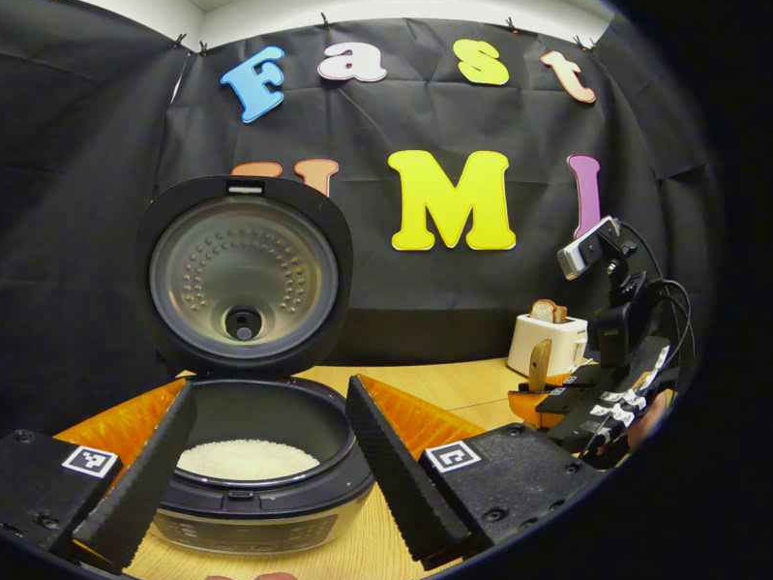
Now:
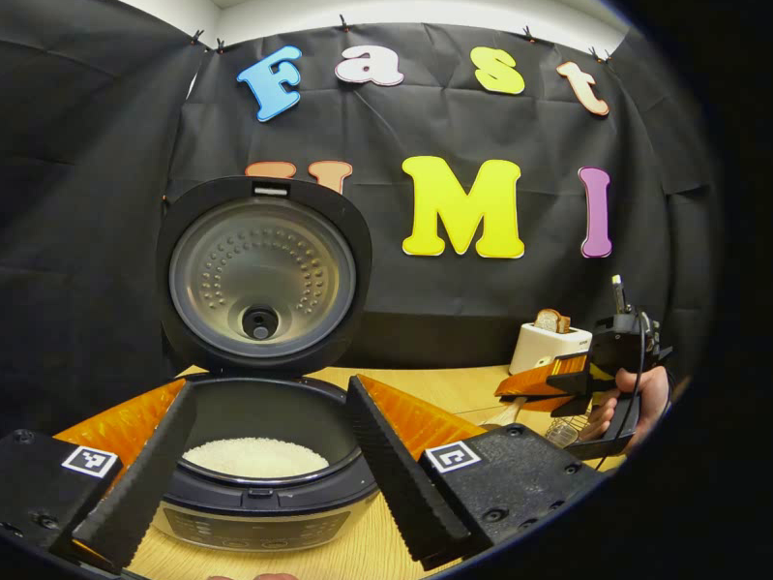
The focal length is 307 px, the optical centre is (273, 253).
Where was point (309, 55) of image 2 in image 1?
[291, 55]
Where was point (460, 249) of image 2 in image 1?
[450, 242]
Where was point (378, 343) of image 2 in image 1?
[371, 340]
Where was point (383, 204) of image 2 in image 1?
[371, 200]
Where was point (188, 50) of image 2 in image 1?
[171, 54]
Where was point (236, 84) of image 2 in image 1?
[220, 86]
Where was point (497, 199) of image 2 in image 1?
[486, 191]
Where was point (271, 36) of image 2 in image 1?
[253, 37]
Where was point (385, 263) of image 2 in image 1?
[374, 260]
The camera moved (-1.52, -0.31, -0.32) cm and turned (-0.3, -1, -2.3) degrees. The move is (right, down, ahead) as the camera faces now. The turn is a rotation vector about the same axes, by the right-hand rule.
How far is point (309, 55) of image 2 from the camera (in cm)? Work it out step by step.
In image 1: (291, 55)
Lens distortion: too large to triangulate
Depth ≈ 89.0 cm
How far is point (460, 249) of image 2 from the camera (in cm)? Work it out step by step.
In image 1: (450, 242)
Lens distortion: too large to triangulate
Depth ≈ 66.8 cm
